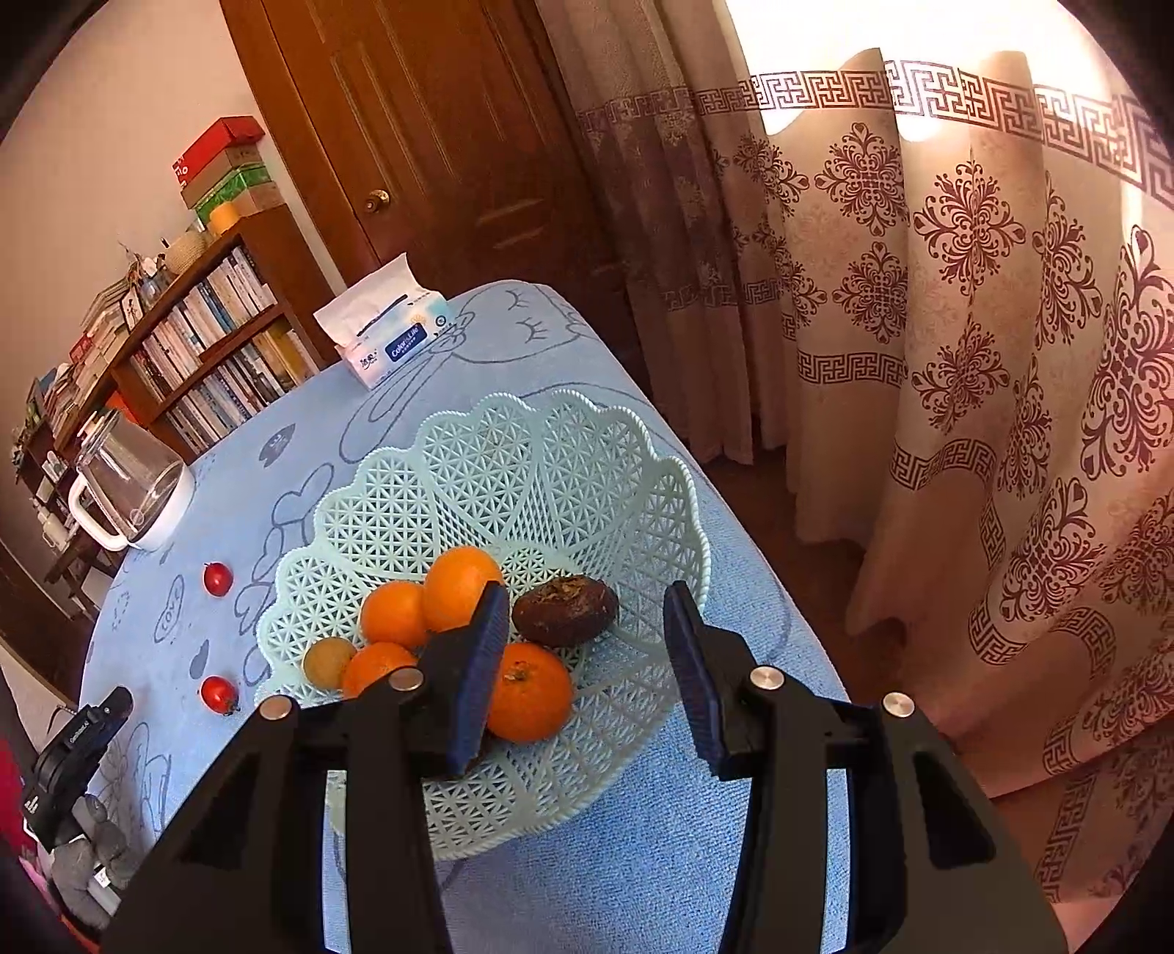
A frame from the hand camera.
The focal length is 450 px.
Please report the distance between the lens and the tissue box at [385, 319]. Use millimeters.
437 millimeters

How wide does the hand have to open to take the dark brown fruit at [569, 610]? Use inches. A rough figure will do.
1 inch

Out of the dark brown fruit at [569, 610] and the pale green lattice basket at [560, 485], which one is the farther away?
the pale green lattice basket

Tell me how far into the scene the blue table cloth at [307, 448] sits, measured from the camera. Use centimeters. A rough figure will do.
40 centimeters

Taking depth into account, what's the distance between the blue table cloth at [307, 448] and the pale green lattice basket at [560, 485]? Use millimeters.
319 millimeters

